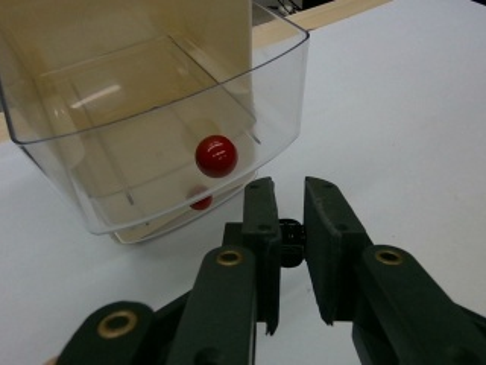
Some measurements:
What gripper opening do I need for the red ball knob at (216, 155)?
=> My estimate is 17 mm.
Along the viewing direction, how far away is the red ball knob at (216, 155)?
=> 130 mm, roughly.
